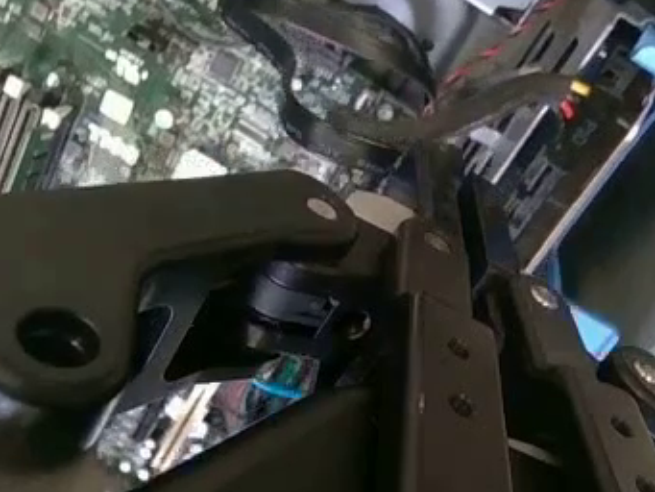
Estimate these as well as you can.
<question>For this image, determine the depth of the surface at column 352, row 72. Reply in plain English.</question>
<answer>The camera sees the surface at column 352, row 72 at a depth of 13.1 inches.</answer>
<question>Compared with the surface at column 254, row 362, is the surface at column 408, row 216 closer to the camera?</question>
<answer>no</answer>
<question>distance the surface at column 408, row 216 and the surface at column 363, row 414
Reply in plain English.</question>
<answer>The direct distance between the surface at column 408, row 216 and the surface at column 363, row 414 works out to 2.0 inches.</answer>
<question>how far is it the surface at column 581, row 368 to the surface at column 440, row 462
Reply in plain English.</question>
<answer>The estimated distance from the surface at column 440, row 462 to the surface at column 581, row 368 is 1.7 inches.</answer>
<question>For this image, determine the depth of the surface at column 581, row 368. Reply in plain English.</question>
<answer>From the look of it, the surface at column 581, row 368 is 4.3 inches from the camera.</answer>
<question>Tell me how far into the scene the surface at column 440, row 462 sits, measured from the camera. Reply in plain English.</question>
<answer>From where the picture was taken, the surface at column 440, row 462 is about 2.9 inches away.</answer>
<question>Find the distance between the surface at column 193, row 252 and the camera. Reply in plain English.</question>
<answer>Along the camera's viewing axis, the surface at column 193, row 252 is 3.7 inches out.</answer>
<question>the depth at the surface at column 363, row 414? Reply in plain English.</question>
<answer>The depth at the surface at column 363, row 414 is 3.4 inches.</answer>
